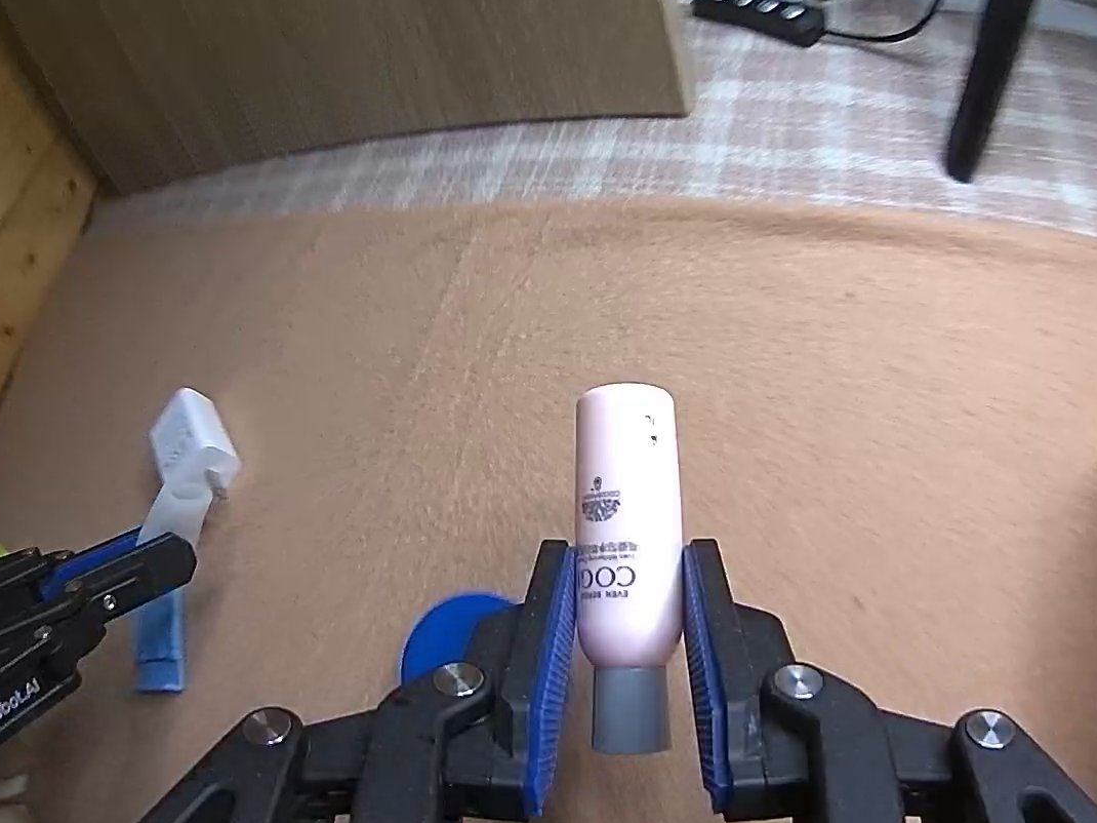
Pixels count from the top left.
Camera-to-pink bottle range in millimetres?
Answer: 113
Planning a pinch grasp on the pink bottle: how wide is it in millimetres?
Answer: 19
